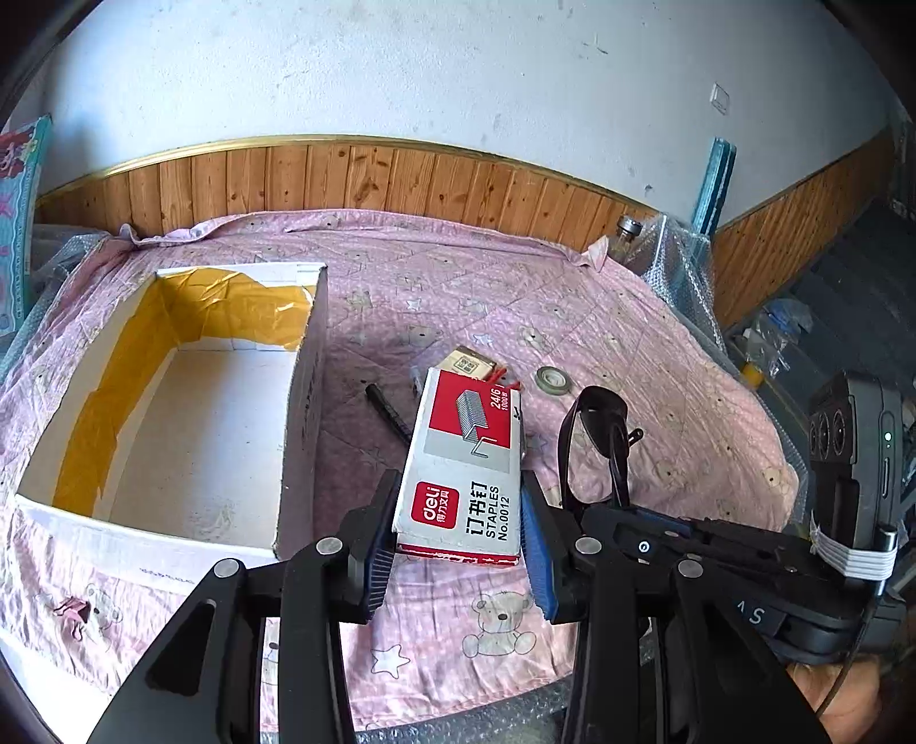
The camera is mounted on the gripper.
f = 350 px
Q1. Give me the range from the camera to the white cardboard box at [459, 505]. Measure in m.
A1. 0.099 m

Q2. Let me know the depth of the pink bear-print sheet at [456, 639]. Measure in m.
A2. 0.213 m

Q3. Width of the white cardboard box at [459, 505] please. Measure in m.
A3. 0.037 m

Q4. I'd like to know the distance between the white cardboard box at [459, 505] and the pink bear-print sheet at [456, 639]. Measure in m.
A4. 0.191 m

